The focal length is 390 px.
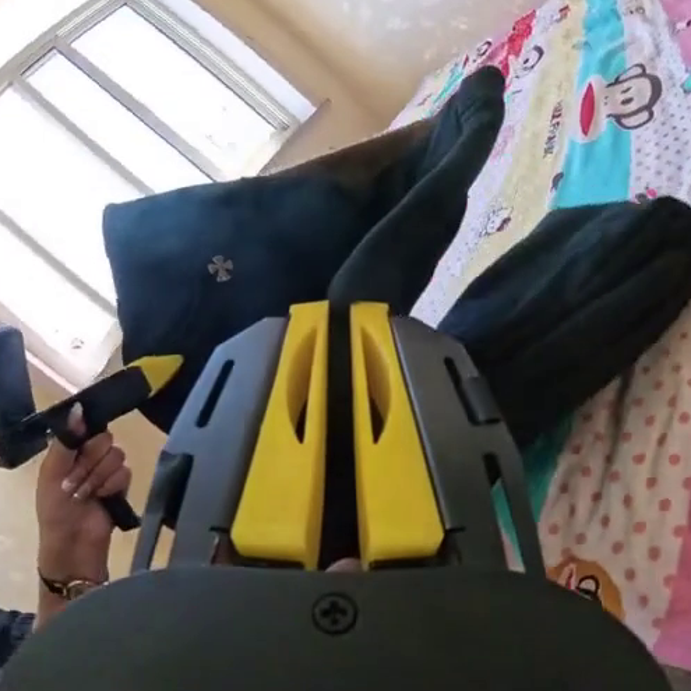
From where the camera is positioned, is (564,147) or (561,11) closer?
(564,147)

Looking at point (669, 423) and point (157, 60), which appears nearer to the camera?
point (669, 423)

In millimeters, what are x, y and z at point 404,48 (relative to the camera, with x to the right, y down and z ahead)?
(313, -1489, 1609)

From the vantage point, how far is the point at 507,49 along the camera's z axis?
102.5cm

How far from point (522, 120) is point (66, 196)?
1914 millimetres

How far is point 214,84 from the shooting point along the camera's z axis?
185.1cm

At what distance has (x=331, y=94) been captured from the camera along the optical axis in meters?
1.926

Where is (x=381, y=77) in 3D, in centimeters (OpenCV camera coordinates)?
(21.4, -147.2, 184.2)

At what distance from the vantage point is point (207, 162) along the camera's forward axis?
182.7 centimetres

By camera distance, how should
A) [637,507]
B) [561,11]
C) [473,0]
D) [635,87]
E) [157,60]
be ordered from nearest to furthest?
[637,507], [635,87], [561,11], [473,0], [157,60]

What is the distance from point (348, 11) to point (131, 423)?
2249 mm

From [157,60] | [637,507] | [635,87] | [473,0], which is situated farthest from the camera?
[157,60]

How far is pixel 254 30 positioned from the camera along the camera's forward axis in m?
1.683

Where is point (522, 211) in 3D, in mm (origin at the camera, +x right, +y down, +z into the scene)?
(270, -197, 533)

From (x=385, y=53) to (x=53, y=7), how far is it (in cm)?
197.9

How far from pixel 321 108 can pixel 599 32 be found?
5.207 ft

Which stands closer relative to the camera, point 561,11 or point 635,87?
point 635,87

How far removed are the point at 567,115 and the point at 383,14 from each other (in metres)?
1.512

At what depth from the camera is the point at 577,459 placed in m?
0.273

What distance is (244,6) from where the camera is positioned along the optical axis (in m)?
1.637

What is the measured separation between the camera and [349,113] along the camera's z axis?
78.12 inches

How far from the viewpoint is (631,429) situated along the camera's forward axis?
250mm

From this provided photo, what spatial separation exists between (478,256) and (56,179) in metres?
1.948
